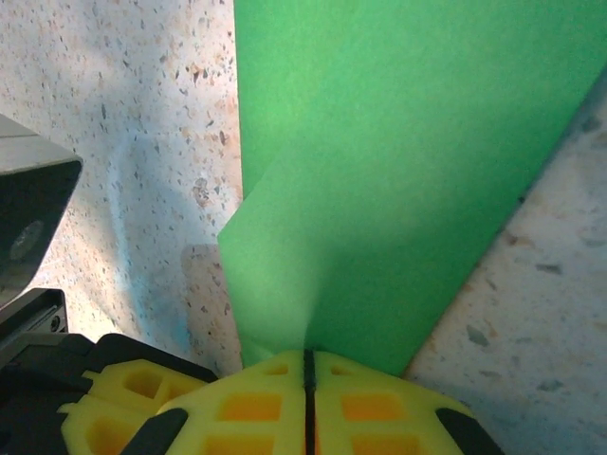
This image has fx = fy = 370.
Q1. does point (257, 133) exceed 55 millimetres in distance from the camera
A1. yes

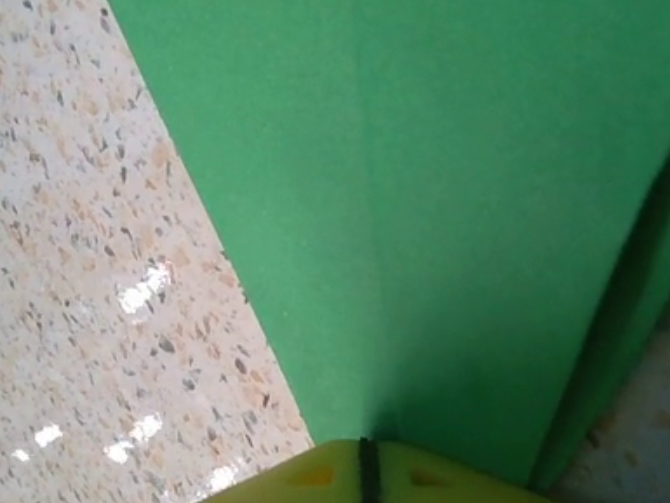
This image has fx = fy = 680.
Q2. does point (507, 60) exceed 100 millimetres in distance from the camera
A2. no

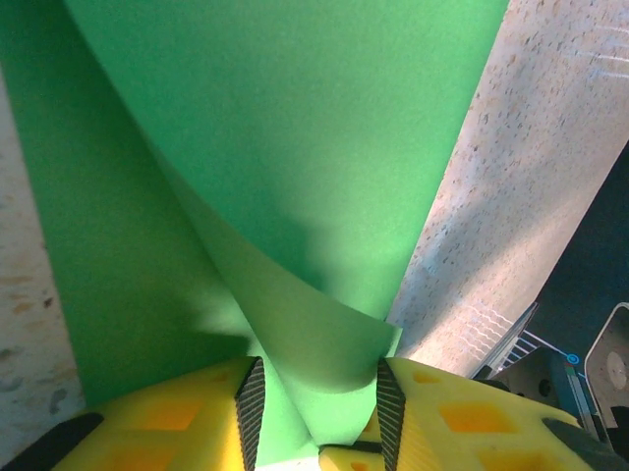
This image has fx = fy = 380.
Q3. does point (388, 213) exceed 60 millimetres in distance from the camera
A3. yes

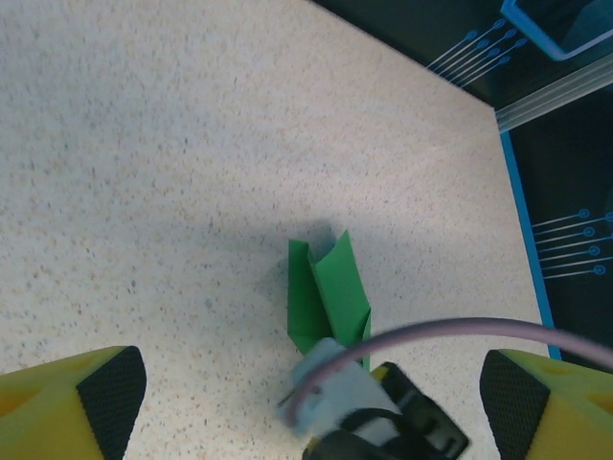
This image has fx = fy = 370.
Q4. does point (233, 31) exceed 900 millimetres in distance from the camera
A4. no

